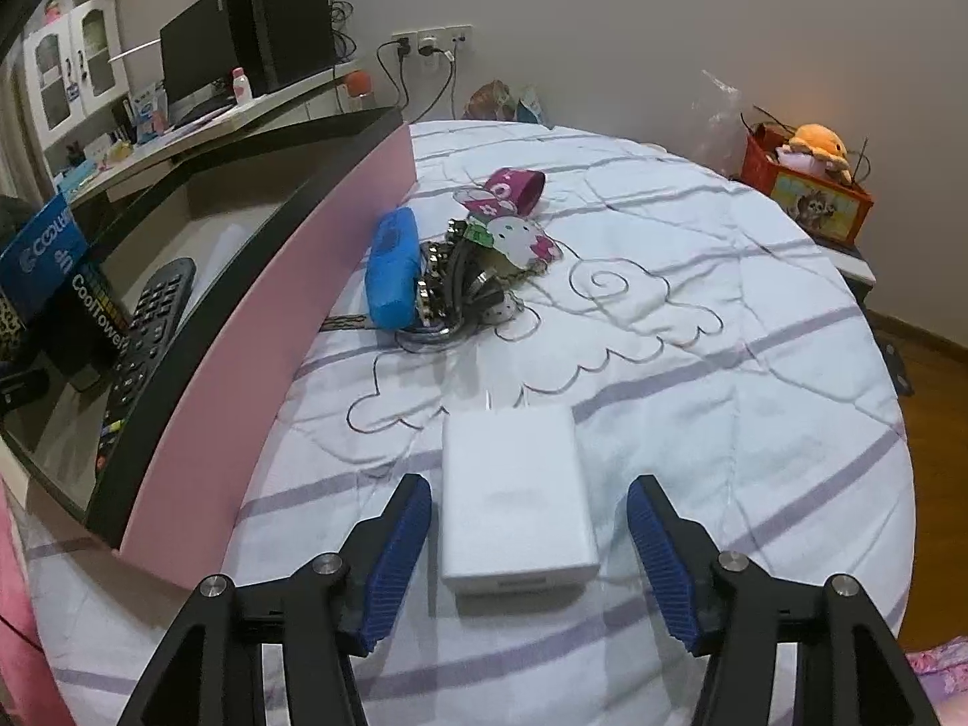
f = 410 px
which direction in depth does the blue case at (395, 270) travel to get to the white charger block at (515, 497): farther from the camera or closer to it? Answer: closer
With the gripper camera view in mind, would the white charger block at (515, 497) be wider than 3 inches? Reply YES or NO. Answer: NO
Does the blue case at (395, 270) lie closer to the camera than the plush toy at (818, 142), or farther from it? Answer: closer
